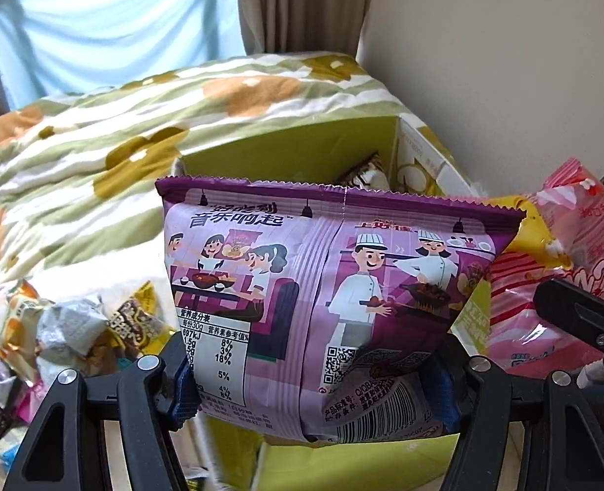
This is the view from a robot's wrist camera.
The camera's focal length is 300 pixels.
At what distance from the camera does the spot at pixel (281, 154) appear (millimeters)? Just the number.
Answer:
300
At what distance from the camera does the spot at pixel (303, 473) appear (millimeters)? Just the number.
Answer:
189
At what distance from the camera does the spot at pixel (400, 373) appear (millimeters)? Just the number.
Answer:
76
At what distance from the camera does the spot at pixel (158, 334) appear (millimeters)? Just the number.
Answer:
249
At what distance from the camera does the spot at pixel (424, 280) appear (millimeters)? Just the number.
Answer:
66
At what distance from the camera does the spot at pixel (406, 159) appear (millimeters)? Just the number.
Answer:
306
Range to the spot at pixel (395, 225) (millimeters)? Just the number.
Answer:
76
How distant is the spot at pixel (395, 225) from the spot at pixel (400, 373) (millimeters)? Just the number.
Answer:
41
